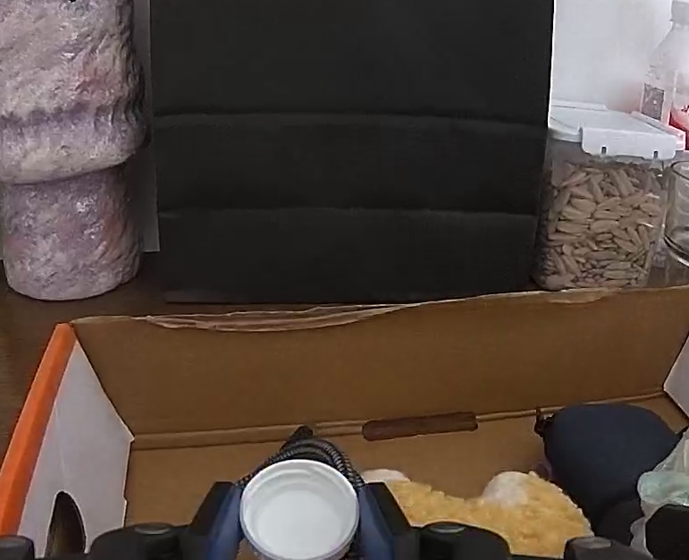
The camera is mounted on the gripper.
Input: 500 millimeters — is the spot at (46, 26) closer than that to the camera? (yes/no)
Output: Yes
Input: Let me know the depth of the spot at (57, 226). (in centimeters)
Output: 43
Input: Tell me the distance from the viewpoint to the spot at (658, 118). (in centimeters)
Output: 49
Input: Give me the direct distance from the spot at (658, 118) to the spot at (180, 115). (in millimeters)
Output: 369
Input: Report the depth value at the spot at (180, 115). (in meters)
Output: 0.41
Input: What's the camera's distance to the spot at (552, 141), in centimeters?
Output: 43
